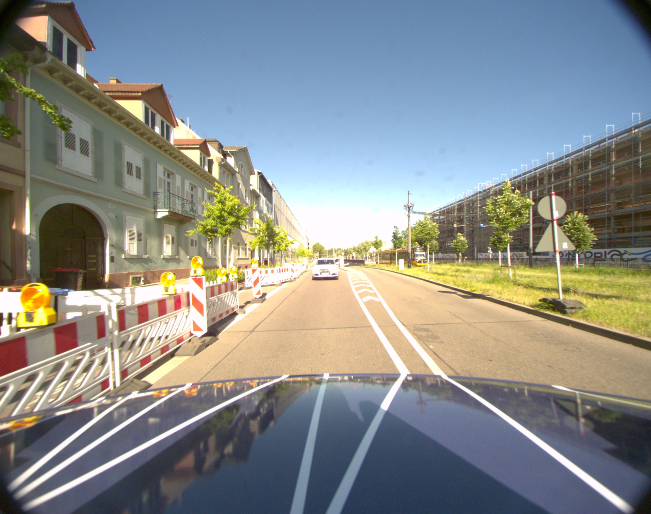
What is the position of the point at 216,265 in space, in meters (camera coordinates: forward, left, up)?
(21.22, 10.22, -0.56)

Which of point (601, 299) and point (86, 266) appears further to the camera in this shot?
point (86, 266)

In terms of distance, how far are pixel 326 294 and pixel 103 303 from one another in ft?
25.3

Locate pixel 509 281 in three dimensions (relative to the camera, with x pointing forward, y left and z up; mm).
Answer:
(12091, -9676, -1173)

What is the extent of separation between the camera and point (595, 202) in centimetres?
4365

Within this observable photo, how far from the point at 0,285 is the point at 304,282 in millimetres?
12763

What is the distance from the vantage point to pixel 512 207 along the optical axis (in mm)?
12600

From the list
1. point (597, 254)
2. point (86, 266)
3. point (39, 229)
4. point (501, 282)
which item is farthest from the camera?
point (597, 254)

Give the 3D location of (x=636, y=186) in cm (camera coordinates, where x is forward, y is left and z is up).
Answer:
(3393, -4597, 1081)

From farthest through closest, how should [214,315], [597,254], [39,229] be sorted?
[597,254] > [39,229] > [214,315]

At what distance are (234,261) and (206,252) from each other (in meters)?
6.32

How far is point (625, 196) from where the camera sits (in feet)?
129

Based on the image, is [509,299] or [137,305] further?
[509,299]

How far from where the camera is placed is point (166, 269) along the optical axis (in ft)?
47.3

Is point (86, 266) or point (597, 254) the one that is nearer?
point (86, 266)

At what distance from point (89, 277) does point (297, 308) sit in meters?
9.49

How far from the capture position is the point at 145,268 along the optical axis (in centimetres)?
1264

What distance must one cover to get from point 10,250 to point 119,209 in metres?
4.36

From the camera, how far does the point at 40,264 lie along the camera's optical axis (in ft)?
26.7

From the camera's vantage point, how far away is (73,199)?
9018 mm

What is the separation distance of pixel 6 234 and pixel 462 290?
16.3 m

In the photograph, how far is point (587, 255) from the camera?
33.7 m

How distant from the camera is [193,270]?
56.7ft
